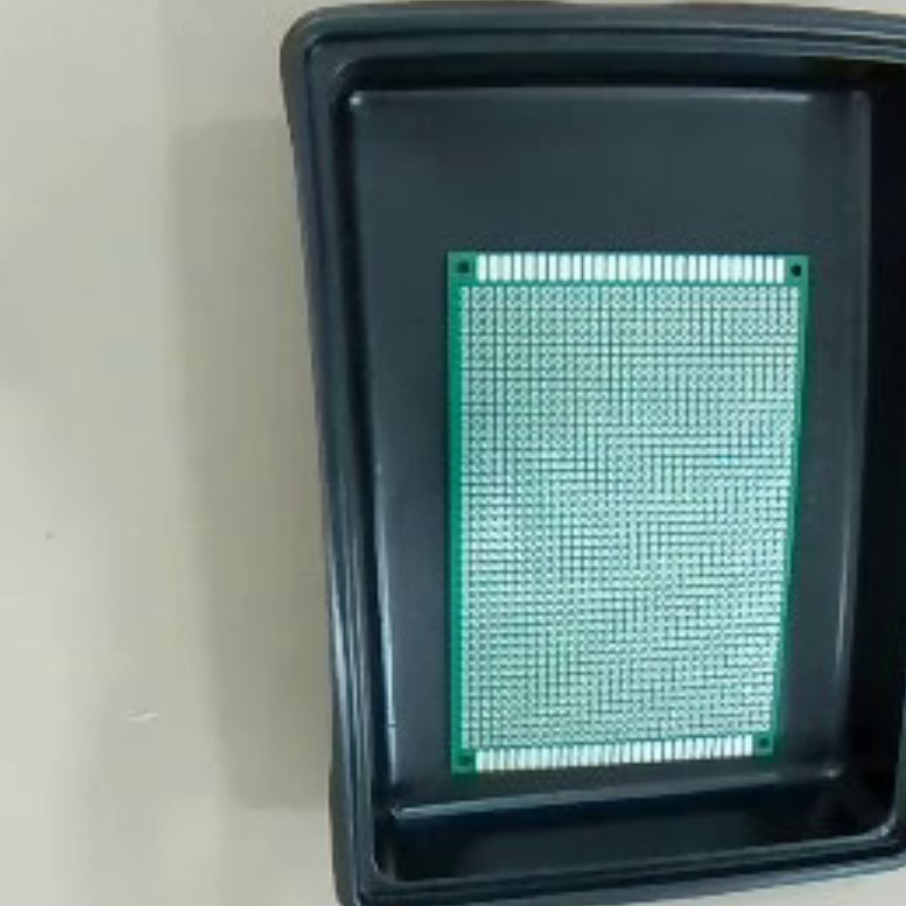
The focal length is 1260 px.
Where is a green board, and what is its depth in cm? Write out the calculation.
Position in the image: (627, 386)
Opposite edges: (453, 512), (792, 512)
Span in the image = 792 - 453 = 339 px
True span ~ 7.8 cm
Distance from the camera = focal length * true span / span in the image = 1260 * 7.8 / 339 = 29.0 cm
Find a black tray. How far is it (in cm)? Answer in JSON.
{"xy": [508, 124], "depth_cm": 24.4}
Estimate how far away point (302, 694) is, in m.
0.29
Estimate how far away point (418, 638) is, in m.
0.28
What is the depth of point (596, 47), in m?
0.21
